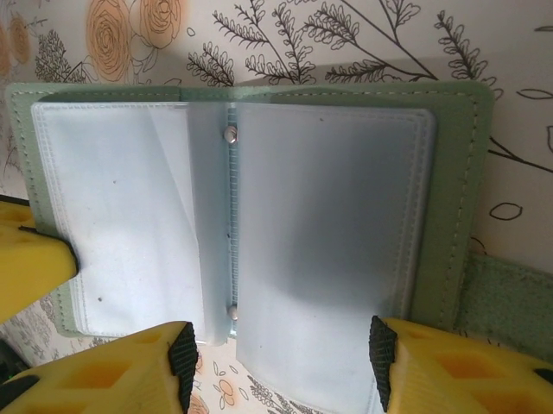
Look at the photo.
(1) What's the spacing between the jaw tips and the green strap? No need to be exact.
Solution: around 2 in
